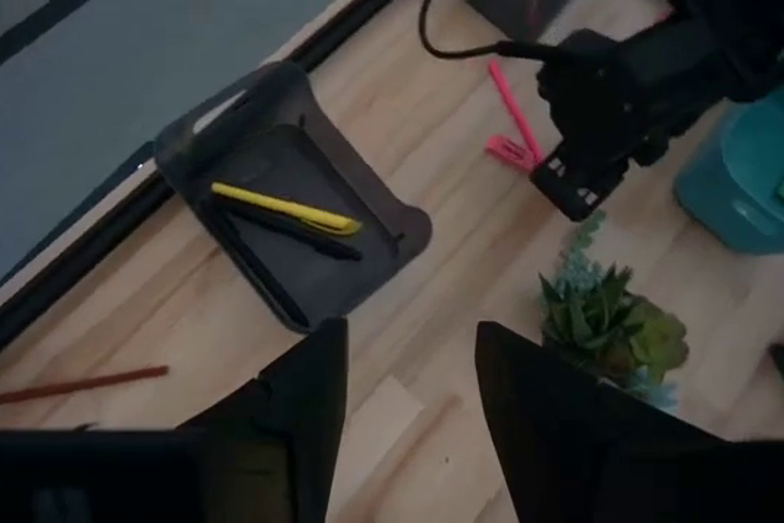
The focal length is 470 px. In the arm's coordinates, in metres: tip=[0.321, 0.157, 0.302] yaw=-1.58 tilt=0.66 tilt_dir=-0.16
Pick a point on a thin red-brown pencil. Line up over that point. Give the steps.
Thin red-brown pencil: pixel (57, 390)
Where the gripper would land: (350, 395)
Offset right in the picture ≈ -0.238 m
Offset up in the picture ≈ 0.004 m
Picture right, in the arm's axes = (cos(yaw), sin(yaw)) = (cos(-1.58), sin(-1.58)) = (-0.009, -1.000)
Picture up, in the arm's axes = (-sin(yaw), cos(yaw)) = (1.000, -0.009)
Move = offset right × picture right + offset up × picture up = -0.238 × (-0.009, -1.000) + 0.004 × (1.000, -0.009) = (0.006, 0.238) m
Target = tip + move = (0.321, 0.157) + (0.006, 0.238) = (0.327, 0.395) m
Length of the move = √(0.006² + 0.238²) = 0.238 m
Lined up before moving (within 0.02 m)? 0.238 ≥ 0.02, so no
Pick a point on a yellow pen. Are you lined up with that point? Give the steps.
Yellow pen: pixel (331, 223)
Where the gripper would land: (350, 395)
Offset right in the picture ≈ -0.019 m
Offset up in the picture ≈ 0.149 m
Picture right, in the arm's axes = (cos(yaw), sin(yaw)) = (cos(-1.58), sin(-1.58)) = (-0.009, -1.000)
Picture up, in the arm's axes = (-sin(yaw), cos(yaw)) = (1.000, -0.009)
Move = offset right × picture right + offset up × picture up = -0.019 × (-0.009, -1.000) + 0.149 × (1.000, -0.009) = (0.149, 0.018) m
Target = tip + move = (0.321, 0.157) + (0.149, 0.018) = (0.470, 0.175) m
Length of the move = √(0.149² + 0.018²) = 0.150 m
Lined up (within 0.02 m)? 0.150 ≥ 0.02, so no
